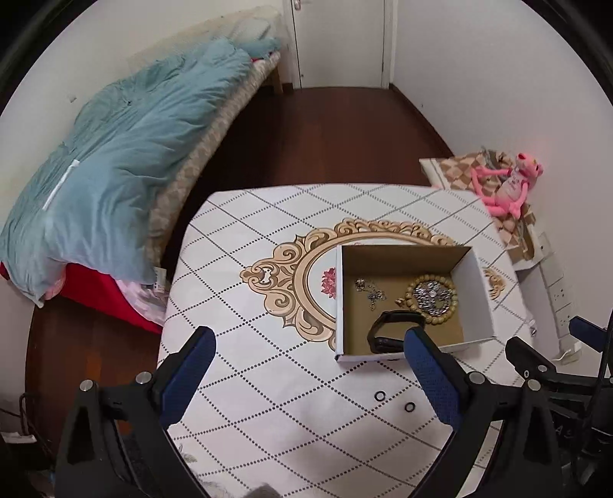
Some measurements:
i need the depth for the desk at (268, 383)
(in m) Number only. 0.254
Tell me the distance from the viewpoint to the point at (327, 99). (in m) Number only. 1.678
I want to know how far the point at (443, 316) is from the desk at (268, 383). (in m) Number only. 0.240
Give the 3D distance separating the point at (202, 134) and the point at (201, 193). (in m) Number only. 0.603
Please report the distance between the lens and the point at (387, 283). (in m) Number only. 0.308
